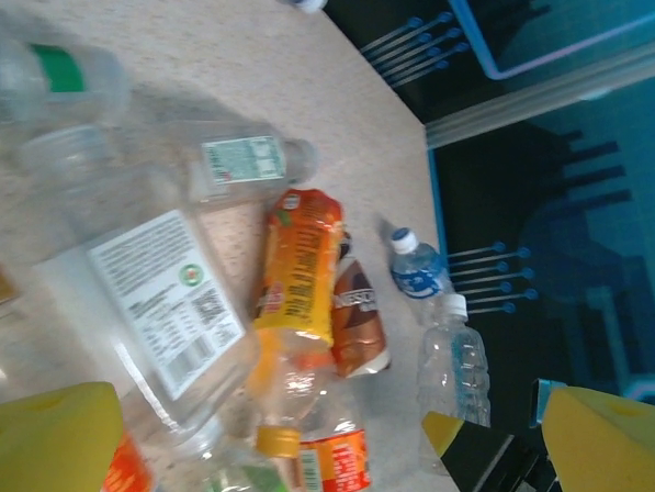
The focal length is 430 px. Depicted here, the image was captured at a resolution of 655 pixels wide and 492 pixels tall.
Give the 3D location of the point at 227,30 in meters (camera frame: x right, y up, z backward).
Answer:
(-0.091, 0.197, -0.388)

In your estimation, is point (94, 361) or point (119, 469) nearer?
point (119, 469)

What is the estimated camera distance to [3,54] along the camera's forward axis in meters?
0.19

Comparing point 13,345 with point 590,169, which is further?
point 590,169

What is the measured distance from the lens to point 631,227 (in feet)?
2.17

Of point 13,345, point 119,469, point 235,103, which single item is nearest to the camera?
point 119,469

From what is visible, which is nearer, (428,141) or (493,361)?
(493,361)

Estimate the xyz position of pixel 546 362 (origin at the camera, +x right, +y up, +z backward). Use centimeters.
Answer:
(35.6, -19.0, -68.8)

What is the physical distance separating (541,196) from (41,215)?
0.75 meters

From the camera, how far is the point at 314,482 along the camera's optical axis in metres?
0.32

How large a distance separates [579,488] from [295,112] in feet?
1.41

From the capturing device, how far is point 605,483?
0.242 feet

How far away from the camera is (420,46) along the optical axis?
65.5 centimetres

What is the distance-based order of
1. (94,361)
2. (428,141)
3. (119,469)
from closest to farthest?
1. (119,469)
2. (94,361)
3. (428,141)

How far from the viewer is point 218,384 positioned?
0.24m

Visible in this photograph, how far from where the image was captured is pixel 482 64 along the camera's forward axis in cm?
70.0

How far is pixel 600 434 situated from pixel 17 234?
0.822ft

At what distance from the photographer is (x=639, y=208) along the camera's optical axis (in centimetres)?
66.2

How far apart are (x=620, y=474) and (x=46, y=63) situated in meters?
0.25

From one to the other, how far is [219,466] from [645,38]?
0.83 meters

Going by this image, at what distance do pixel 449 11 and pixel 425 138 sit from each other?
26.2cm

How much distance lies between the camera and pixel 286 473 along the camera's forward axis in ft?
1.09

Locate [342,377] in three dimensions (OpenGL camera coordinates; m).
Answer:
(0.013, -0.113, -0.366)
